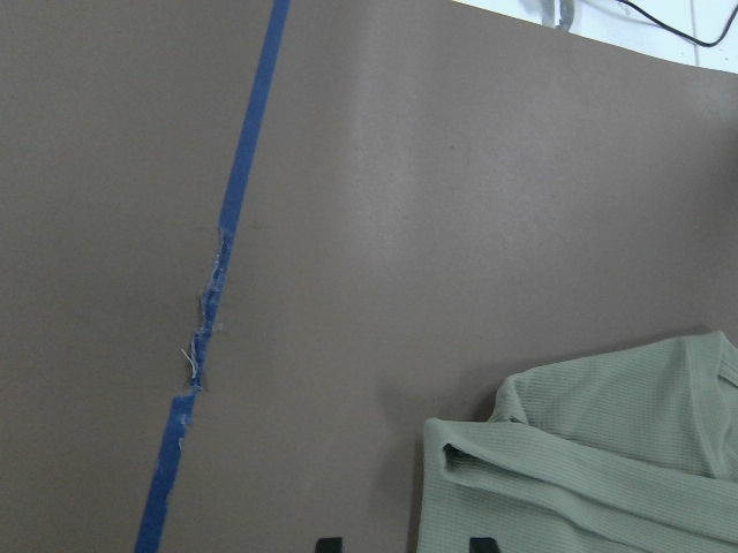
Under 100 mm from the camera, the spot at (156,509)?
No
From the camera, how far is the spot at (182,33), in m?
The depth is 0.317 m.
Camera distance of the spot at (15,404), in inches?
Approximately 9.5 in.
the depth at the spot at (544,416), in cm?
I'd say 29.1 cm.
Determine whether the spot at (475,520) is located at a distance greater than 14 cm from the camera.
Yes
